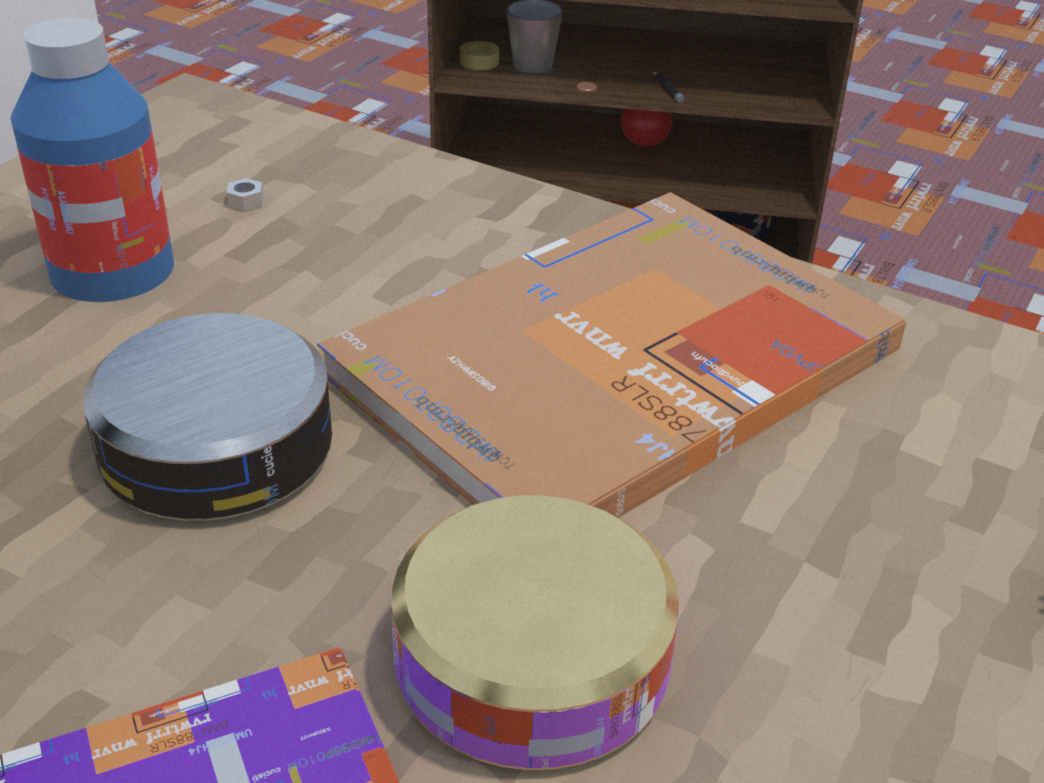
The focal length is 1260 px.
- more remote of the bottle and the can at (533,632): bottle
- length estimate for the bottle (meters): 0.12
- the can at (533,632) grip opening (meters): 0.08
